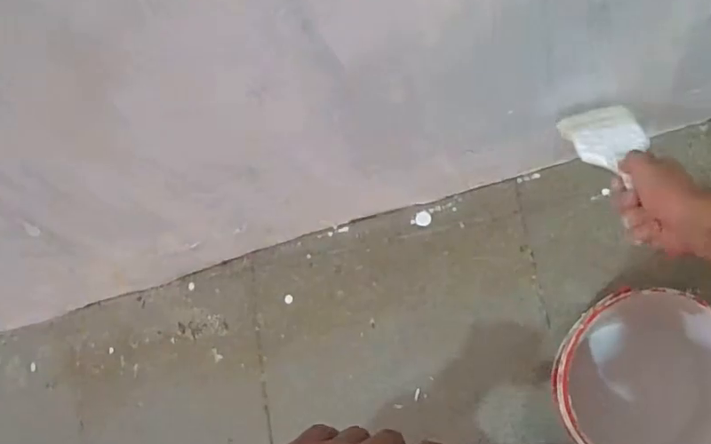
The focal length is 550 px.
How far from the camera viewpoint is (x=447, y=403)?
25.42 inches

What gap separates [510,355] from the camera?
0.637m

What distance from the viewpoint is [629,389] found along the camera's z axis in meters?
0.563

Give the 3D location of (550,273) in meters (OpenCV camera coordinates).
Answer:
(0.244, 0.067, 0.659)

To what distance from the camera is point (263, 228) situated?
0.726 m

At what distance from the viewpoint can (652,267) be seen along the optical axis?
61.9 centimetres

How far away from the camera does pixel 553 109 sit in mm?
558

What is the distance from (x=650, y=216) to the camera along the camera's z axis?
41.6 centimetres

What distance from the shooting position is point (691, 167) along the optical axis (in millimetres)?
631

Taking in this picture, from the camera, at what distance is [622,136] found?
0.504 metres
